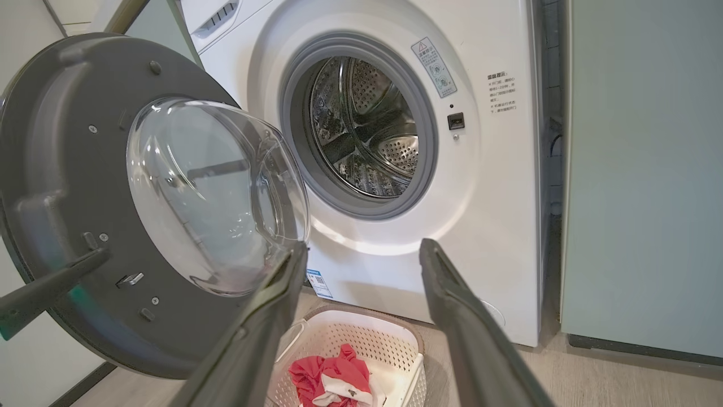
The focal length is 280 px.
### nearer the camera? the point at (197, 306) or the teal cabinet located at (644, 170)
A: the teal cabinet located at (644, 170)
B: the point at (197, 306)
B

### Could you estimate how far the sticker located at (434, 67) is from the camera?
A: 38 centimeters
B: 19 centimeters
A

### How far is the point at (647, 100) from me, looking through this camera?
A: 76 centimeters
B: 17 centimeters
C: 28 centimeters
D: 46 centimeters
C

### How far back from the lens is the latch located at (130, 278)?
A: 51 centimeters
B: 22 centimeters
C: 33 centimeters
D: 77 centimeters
B

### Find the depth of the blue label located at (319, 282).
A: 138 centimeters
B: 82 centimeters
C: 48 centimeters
B

